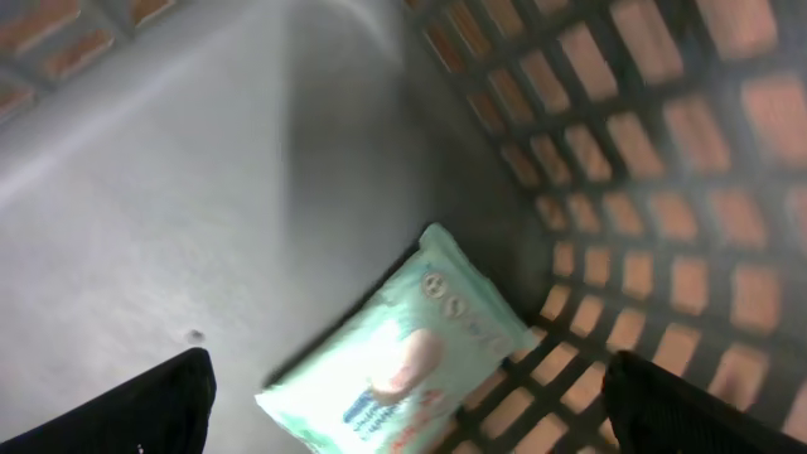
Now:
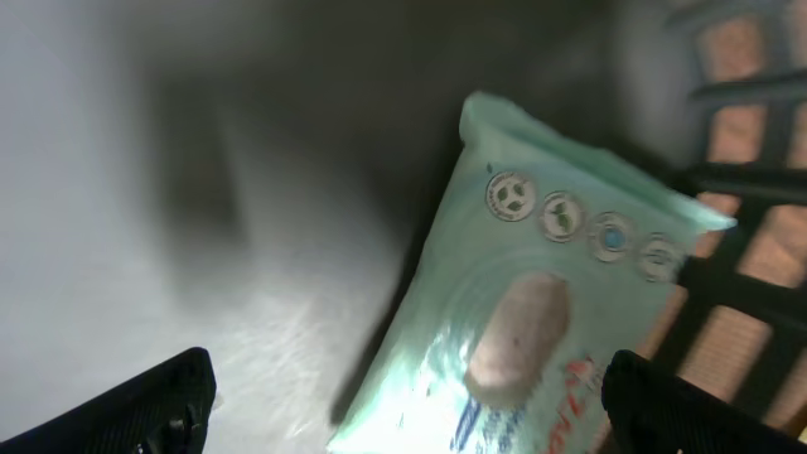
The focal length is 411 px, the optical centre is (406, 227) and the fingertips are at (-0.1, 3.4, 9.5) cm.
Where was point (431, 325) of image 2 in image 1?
[361, 339]
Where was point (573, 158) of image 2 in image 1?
[471, 278]
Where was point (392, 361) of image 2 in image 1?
[328, 352]
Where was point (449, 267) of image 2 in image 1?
[386, 308]
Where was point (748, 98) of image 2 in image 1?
[565, 286]
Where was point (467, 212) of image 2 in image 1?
[408, 282]
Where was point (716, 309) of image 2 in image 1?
[514, 389]
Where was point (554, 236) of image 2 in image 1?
[447, 314]
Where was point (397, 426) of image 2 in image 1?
[312, 395]
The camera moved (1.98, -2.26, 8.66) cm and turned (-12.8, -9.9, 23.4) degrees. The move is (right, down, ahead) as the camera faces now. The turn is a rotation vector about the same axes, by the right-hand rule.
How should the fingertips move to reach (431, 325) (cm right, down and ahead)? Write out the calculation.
Match in image 1: (361, 339)
Lens distortion: small
Without the rotation = (361, 339) rotated by (12.8, 9.9, -23.4) degrees = (459, 241)
Disparity in y = 241 − 325 = -84 px
Pixels from centre = 241 − 227 = 14 px
Depth = (focal length × move down − pixels from centre × move ahead) ÷ disparity = (411 × (-2.26) − 14 × 8.66) ÷ (-84) = (-928.86 − 121.24) ÷ (-84) = -1050.1 ÷ (-84) = 12.5 cm
Right of the camera = (x − centre x) × depth ÷ focal length = (431 − 406) × 12.5 ÷ 411 = 0.8 cm
Down from the camera = (y − centre y) × depth ÷ focal length = (325 − 227) × 12.5 ÷ 411 = 3.0 cm
From the fingertips = (right, down, depth) − fingertips = (0.8, 3.0, 12.5) − (-0.1, 3.4, 9.5) = (0.9, -0.4, 3.0) cm
Would closing now pinch that exact spot? no
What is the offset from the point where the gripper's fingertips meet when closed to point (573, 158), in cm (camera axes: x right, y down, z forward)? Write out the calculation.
Match in image 1: (471, 278)
Lens distortion: small
Without the rotation = (471, 278) rotated by (12.8, 9.9, -23.4) degrees = (542, 142)
Disparity in x = 542 − 573 = -31 px
Pixels from centre = 542 − 406 = 136 px
Depth = (focal length × move right − pixels from centre × move ahead) ÷ disparity = (411 × 1.98 − 136 × 8.66) ÷ (-31) = (813.78 − 1177.76) ÷ (-31) = -363.98 ÷ (-31) = 11.7 cm
Right of the camera = (x − centre x) × depth ÷ focal length = (573 − 406) × 11.7 ÷ 411 = 4.8 cm
Down from the camera = (y − centre y) × depth ÷ focal length = (158 − 227) × 11.7 ÷ 411 = -2.0 cm
From the fingertips = (right, down, depth) − fingertips = (4.8, -2.0, 11.7) − (-0.1, 3.4, 9.5) = (4.9, -5.4, 2.2) cm
Would closing now pinch that exact spot? no
